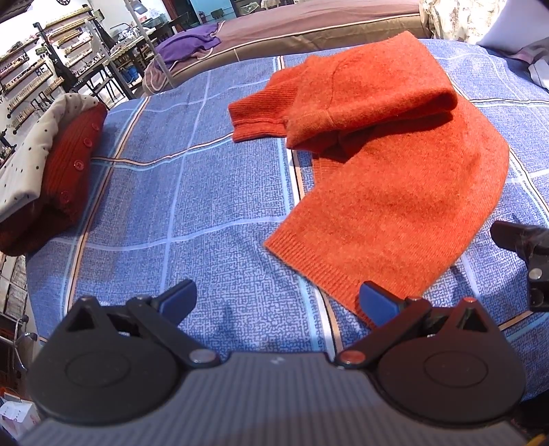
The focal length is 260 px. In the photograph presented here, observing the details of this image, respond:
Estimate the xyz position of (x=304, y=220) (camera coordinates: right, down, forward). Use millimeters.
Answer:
(24, -4, 234)

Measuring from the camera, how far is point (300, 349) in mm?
186

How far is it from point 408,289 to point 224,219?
7.90 inches

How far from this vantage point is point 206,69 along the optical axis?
2.508 feet

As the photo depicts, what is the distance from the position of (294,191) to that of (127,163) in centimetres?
30.6

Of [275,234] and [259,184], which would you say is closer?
[275,234]

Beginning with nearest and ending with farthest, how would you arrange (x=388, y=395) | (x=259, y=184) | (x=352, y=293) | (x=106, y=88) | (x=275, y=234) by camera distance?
1. (x=388, y=395)
2. (x=352, y=293)
3. (x=275, y=234)
4. (x=259, y=184)
5. (x=106, y=88)

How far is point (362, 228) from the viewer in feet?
0.696

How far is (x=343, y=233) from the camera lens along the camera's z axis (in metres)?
0.218

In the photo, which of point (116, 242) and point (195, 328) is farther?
point (116, 242)

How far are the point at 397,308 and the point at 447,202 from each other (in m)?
0.147

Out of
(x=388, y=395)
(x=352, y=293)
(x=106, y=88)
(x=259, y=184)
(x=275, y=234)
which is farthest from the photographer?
(x=106, y=88)

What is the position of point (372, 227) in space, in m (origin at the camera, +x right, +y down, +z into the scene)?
(0.082, 0.002, 0.211)

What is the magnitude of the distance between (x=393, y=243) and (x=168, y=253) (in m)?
0.236

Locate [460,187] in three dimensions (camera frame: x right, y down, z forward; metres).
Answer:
(0.168, -0.034, 0.191)

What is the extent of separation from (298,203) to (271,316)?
4.21 inches

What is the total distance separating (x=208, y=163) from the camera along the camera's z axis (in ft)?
1.141

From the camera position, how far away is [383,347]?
0.064 m

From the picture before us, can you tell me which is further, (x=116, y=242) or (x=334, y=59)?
(x=116, y=242)

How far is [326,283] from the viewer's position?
0.196 metres

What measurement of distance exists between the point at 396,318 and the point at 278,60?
549 mm

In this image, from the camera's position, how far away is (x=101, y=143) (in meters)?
0.389

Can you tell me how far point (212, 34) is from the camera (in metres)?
0.852
